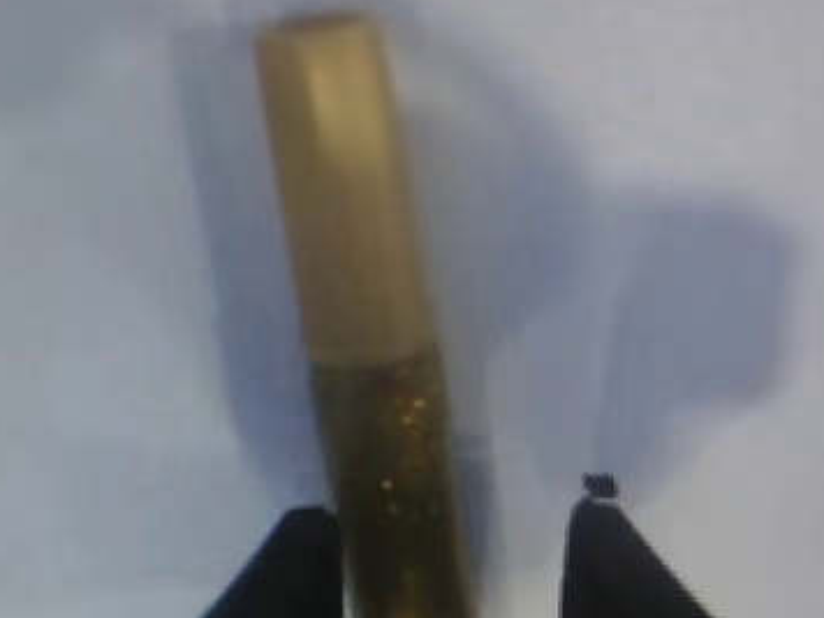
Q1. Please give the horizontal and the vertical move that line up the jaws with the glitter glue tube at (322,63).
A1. 1.2 cm to the left / 5.5 cm up

